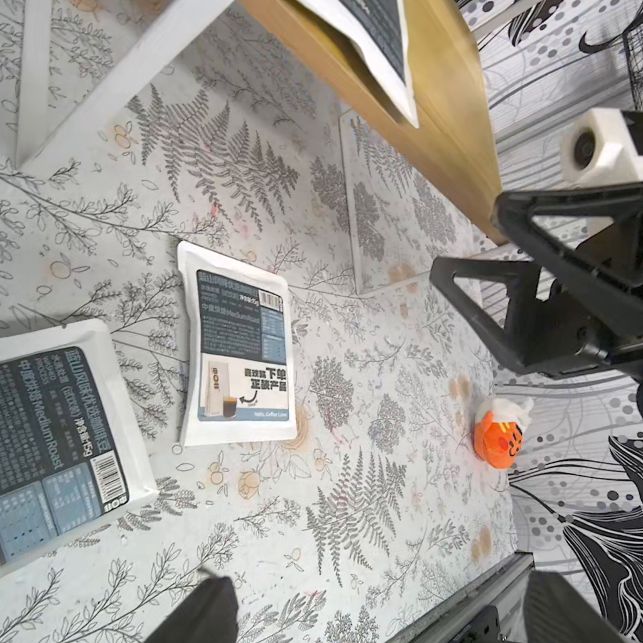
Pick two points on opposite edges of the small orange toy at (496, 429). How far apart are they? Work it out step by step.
Real size ≈ 7.4 cm
Edges: (474, 425), (522, 435)
Size in the image = √((522 − 474)² + (435 − 425)²) = 49 px
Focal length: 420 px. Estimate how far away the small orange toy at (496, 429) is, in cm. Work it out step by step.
Distance from the camera = focal length × real size ÷ size in the image = 420 × 7.4 ÷ 49 = 63.4 cm
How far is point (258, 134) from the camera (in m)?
0.369
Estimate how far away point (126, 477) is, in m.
0.219
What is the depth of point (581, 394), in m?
0.736
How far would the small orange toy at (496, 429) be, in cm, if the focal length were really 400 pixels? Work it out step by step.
Distance from the camera = focal length × real size ÷ size in the image = 400 × 7.4 ÷ 49 = 60.4 cm
